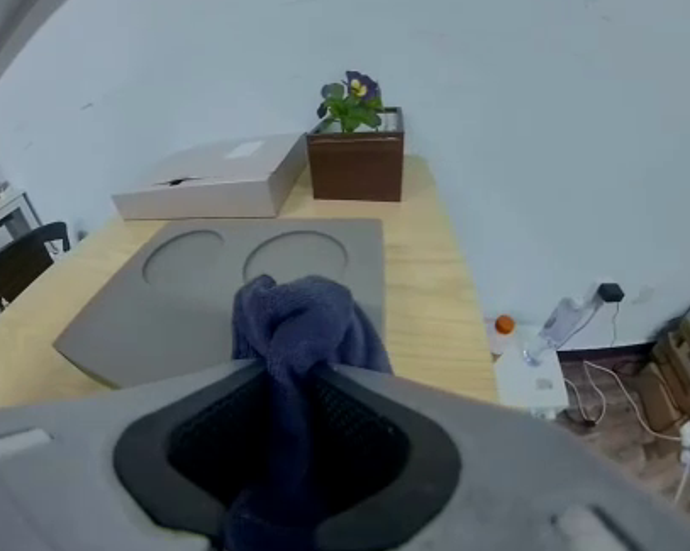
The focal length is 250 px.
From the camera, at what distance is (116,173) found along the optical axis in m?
0.58

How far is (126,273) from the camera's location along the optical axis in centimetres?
18.2

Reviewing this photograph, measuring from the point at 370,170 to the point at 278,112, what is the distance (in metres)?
0.28

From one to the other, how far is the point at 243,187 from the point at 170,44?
1.462 feet

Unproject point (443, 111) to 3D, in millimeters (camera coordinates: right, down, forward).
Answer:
(193, -293, 410)

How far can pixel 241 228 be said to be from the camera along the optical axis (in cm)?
22.6

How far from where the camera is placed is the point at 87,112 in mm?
432

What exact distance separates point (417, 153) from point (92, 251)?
62.1 centimetres

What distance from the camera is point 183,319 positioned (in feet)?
0.50

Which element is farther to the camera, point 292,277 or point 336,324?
point 292,277

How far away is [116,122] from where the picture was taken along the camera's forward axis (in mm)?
459

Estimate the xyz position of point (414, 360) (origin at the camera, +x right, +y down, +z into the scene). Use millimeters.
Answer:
(51, 61, 185)

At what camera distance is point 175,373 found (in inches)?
5.01

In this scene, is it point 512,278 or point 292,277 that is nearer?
point 292,277

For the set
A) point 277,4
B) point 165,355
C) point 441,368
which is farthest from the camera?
point 277,4

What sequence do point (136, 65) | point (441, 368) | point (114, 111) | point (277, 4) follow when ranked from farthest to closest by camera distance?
1. point (114, 111)
2. point (136, 65)
3. point (277, 4)
4. point (441, 368)

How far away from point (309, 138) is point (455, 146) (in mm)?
312

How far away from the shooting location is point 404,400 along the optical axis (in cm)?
8.0

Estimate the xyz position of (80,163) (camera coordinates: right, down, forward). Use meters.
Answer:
(-0.932, -0.377, 0.557)

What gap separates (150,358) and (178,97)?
0.60 meters

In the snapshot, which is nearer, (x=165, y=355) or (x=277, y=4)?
(x=165, y=355)

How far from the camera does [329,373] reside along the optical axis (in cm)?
9.7

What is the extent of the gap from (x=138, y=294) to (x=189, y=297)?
0.05m
